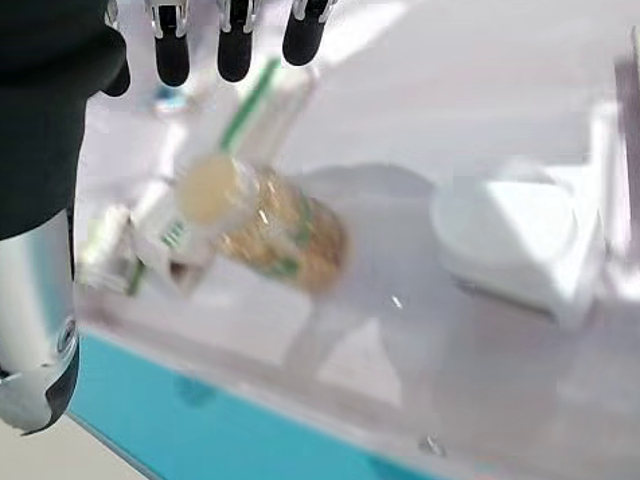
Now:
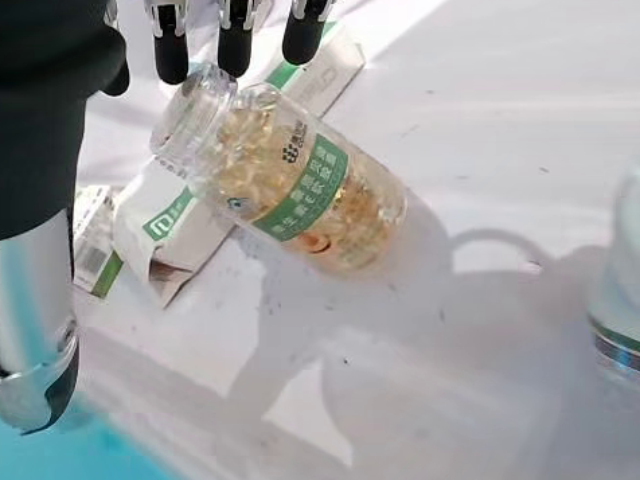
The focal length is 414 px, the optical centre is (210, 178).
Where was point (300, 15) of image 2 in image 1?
on the gripper
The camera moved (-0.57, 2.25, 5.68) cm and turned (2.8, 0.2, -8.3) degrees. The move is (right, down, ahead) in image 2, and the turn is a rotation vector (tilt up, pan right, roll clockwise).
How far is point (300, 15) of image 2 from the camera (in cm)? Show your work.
Match in image 1: it moves with the camera, so can't triangulate
Depth: about 13.2 cm
